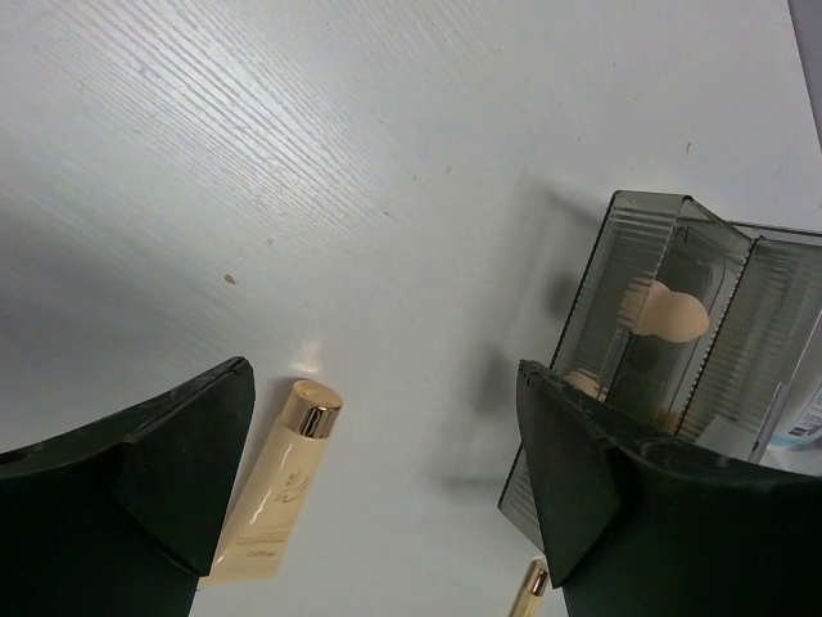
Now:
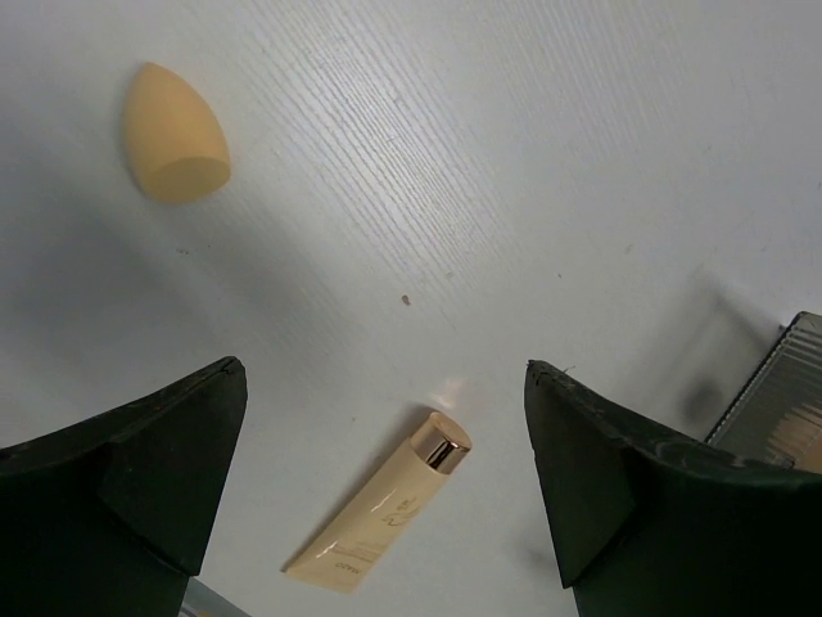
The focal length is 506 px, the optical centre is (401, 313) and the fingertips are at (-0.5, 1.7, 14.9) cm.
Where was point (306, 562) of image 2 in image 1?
[216, 563]
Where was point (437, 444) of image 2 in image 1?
[305, 413]
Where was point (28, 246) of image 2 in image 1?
out of view
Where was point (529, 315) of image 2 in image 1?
[368, 259]
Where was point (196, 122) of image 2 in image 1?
out of view
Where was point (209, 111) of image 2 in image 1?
out of view
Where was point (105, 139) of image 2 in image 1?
out of view
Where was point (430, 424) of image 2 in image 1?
[295, 397]
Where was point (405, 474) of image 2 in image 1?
[284, 452]
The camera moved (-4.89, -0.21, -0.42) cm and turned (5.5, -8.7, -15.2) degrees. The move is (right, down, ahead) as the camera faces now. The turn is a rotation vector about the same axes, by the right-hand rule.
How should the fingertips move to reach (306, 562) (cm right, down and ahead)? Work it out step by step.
Same point in image 1: (216, 563)
Lens distortion: small
With the camera's turn undone = (216, 563) rotated by (-5.5, 8.7, 15.2) degrees = (228, 562)
Parallax in x = 228 − 306 = -78 px
Pixels from centre = 228 − 401 = -173 px
Depth = (focal length × move right − pixels from centre × move ahead) ÷ parallax = (506 × (-4.89) − (-173) × (-0.42)) ÷ (-78) = (-2474.34 − 72.66) ÷ (-78) = -2547 ÷ (-78) = 32.7 cm
Right of the camera ≈ -6.2 cm
Down from the camera ≈ 16.2 cm
Offset = (right, down, depth) − fingertips = (-6.2, 16.2, 32.7) − (-0.5, 1.7, 14.9) = (-5.7, 14.5, 17.8) cm
Between the fingers? no
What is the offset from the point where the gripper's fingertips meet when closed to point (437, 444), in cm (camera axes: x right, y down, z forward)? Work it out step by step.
Same point in image 1: (305, 413)
Lens distortion: small
With the camera's turn undone = (305, 413) rotated by (-5.5, 8.7, 15.2) degrees = (352, 443)
Parallax in x = 352 − 437 = -85 px
Pixels from centre = 352 − 401 = -49 px
Depth = (focal length × move right − pixels from centre × move ahead) ÷ parallax = (506 × (-4.89) − (-49) × (-0.42)) ÷ (-85) = (-2474.34 − 20.58) ÷ (-85) = -2494.92 ÷ (-85) = 29.4 cm
Right of the camera = (x − centre x) × depth ÷ focal length = (437 − 401) × 29.4 ÷ 506 = 2.1 cm
Down from the camera = (y − centre y) × depth ÷ focal length = (444 − 313) × 29.4 ÷ 506 = 7.6 cm
Offset = (right, down, depth) − fingertips = (2.1, 7.6, 29.4) − (-0.5, 1.7, 14.9) = (2.6, 5.9, 14.5) cm
Between the fingers? no
